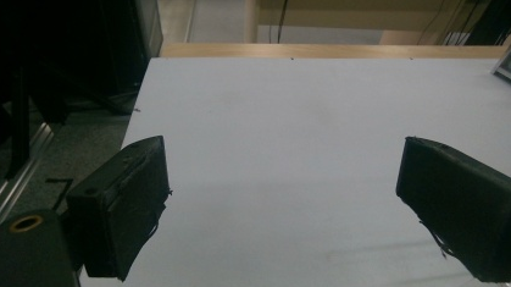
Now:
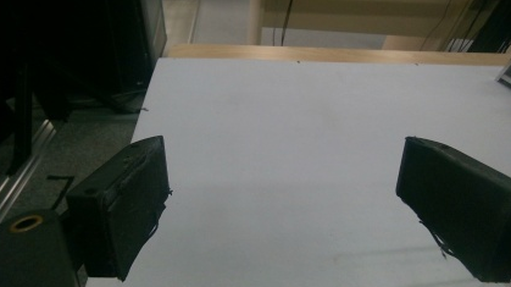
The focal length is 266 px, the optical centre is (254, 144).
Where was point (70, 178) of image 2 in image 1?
[68, 181]
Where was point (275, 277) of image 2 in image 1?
[267, 276]
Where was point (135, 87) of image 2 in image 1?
[133, 88]
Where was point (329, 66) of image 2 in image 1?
[324, 62]
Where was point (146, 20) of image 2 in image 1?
[142, 20]
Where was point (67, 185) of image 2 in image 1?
[66, 187]
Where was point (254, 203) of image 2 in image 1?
[247, 202]
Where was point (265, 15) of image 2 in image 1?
[261, 13]
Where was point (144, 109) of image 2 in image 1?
[136, 110]
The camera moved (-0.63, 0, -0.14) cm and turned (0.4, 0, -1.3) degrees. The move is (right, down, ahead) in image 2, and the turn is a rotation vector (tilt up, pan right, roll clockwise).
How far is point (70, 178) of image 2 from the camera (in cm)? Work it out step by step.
Same point in image 1: (68, 181)
Lens distortion: small
Corrected for the turn = (68, 181) rotated by (-0.4, 0, 1.3) degrees = (67, 179)
Disparity in x = 67 - 70 = -3 px, too small to triangulate
Estimated depth: about 104.1 cm
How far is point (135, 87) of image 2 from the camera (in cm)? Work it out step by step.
Same point in image 1: (133, 88)
Lens distortion: small
Corrected for the turn = (133, 88) rotated by (-0.4, 0, 1.3) degrees = (134, 87)
Disparity in x = 134 - 135 = -1 px, too small to triangulate
Estimated depth: about 139.4 cm
